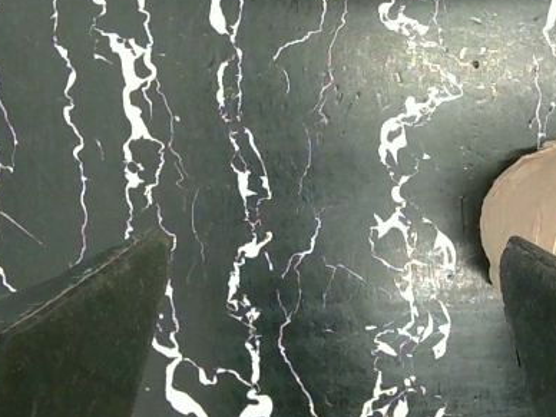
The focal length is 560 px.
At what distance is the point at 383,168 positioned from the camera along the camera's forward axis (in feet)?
1.08

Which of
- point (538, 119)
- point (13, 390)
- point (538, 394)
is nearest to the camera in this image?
point (13, 390)

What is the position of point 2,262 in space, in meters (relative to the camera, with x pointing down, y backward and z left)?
(0.032, -0.353, 0.163)

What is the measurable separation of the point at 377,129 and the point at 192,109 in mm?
109

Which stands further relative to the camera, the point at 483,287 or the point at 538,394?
the point at 483,287

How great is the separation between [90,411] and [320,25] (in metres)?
0.26

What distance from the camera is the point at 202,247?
1.125ft

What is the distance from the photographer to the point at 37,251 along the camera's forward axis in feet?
1.15

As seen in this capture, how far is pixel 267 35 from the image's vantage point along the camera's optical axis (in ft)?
1.06

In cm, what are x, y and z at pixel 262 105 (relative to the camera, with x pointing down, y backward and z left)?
(-6.1, -33.0, 0.8)

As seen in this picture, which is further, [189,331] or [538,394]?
[189,331]

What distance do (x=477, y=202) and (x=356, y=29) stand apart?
12.6 centimetres

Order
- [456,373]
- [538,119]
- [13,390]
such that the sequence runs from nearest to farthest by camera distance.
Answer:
1. [13,390]
2. [538,119]
3. [456,373]

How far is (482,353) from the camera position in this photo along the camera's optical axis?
338 mm

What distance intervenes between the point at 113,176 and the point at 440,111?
19.7 centimetres

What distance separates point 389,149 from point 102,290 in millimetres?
239

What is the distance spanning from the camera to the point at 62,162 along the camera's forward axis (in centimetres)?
34.3

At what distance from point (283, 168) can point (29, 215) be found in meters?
0.15

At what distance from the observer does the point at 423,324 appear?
1.111 feet

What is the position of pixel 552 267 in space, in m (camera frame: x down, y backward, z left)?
(0.012, -0.112, -0.057)

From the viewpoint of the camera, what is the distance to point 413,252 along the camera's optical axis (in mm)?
334

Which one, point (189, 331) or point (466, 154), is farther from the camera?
point (189, 331)

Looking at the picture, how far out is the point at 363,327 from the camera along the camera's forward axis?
34.2cm
